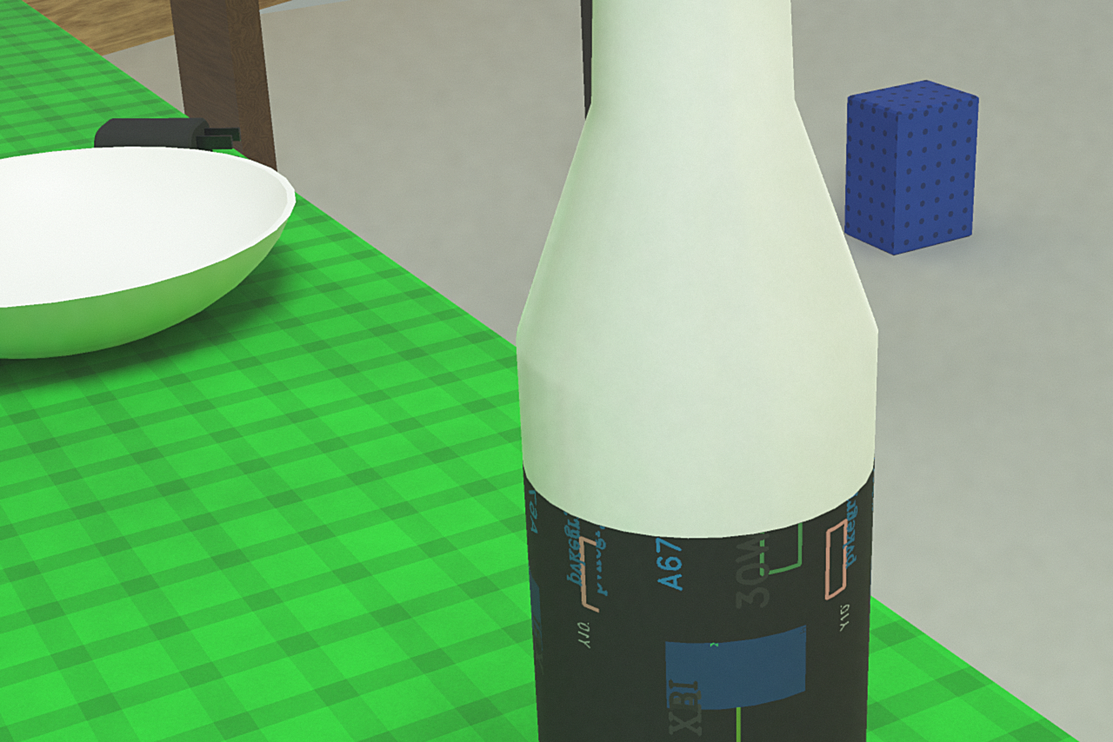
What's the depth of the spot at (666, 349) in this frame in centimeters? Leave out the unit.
27.6
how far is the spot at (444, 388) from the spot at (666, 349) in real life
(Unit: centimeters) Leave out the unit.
35.0
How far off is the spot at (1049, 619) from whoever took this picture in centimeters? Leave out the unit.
211.0
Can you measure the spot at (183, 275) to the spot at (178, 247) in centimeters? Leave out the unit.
12.0
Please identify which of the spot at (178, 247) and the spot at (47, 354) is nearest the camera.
spot at (47, 354)
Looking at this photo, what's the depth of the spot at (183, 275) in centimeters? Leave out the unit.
62.3
